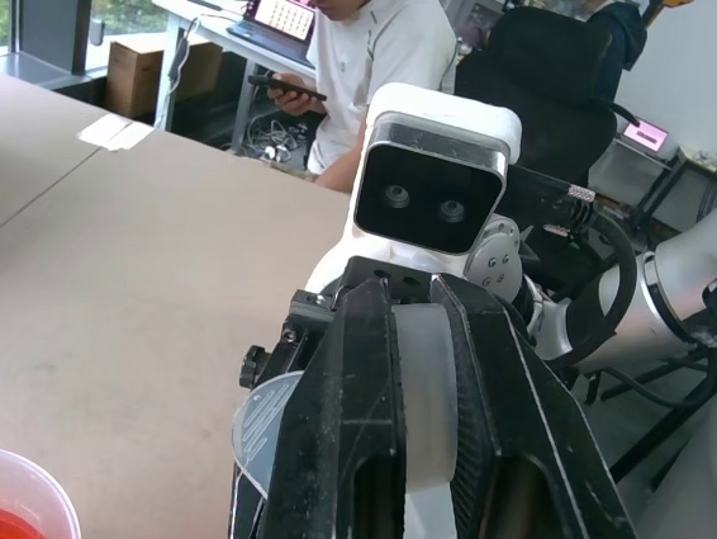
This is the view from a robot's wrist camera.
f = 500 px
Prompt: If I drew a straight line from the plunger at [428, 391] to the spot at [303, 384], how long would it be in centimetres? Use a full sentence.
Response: The vector from the plunger at [428, 391] to the spot at [303, 384] has a length of 2.0 cm.

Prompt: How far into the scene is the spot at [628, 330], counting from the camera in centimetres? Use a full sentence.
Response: In camera coordinates, the spot at [628, 330] has a depth of 30.0 cm.

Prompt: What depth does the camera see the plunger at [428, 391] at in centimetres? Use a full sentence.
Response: Looking through the camera, the plunger at [428, 391] is about 7.6 cm away.

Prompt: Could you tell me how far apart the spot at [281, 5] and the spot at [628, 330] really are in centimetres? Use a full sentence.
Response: A string stretched from the spot at [281, 5] to the spot at [628, 330] would measure 149.4 cm.

